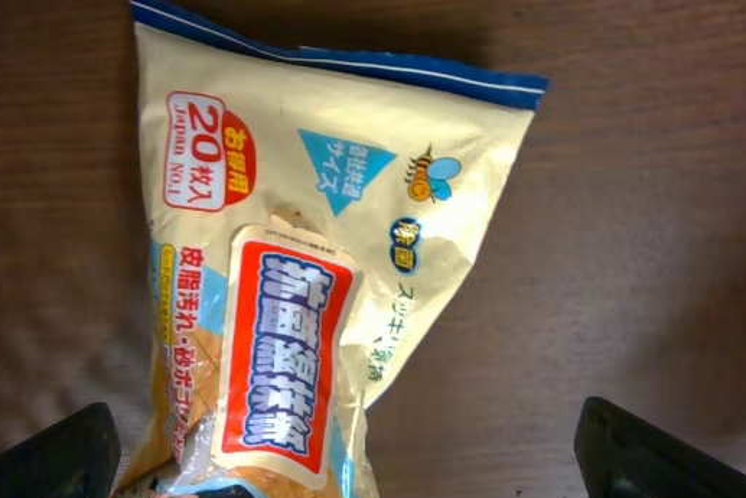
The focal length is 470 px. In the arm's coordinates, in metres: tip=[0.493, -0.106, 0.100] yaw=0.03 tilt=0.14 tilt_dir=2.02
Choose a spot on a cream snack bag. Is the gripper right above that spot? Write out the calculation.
Cream snack bag: at (322, 274)
Going straight down, the gripper lands at: (358, 312)
Error right in the picture ≈ -0.012 m
Error up in the picture ≈ 0.009 m
Picture right, in the arm's axes = (cos(yaw), sin(yaw)) = (cos(0.03), sin(0.03)) = (1.000, 0.030)
Picture up, in the arm's axes = (-sin(yaw), cos(yaw)) = (-0.030, 1.000)
Move = error right × picture right + error up × picture up = -0.012 × (1.000, 0.030) + 0.009 × (-0.030, 1.000) = (-0.012, 0.009) m
New position = tip + move = (0.493, -0.106) + (-0.012, 0.009) = (0.481, -0.097) m
Distance to move = √((-0.012)² + 0.009²) = 0.015 m
Lined up (within 0.02 m)? 0.015 < 0.02, so yes
